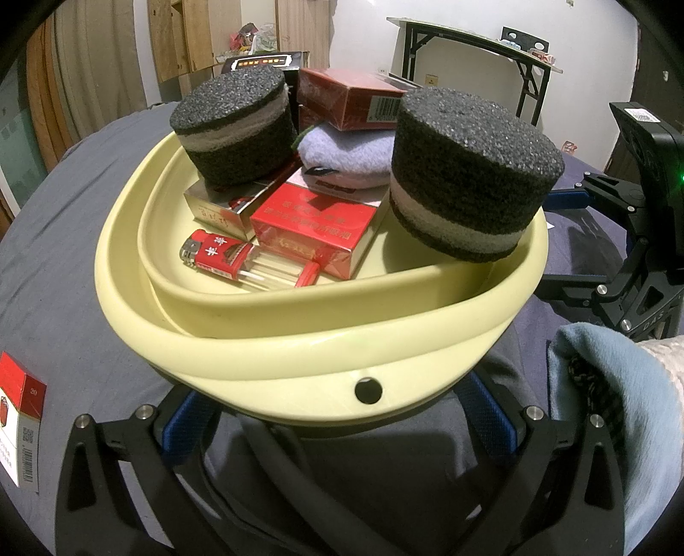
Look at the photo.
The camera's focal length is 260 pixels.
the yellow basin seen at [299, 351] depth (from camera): 2.6 inches
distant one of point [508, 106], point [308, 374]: point [508, 106]
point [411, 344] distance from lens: 2.7 inches
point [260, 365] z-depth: 2.6 inches
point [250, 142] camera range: 3.8 inches
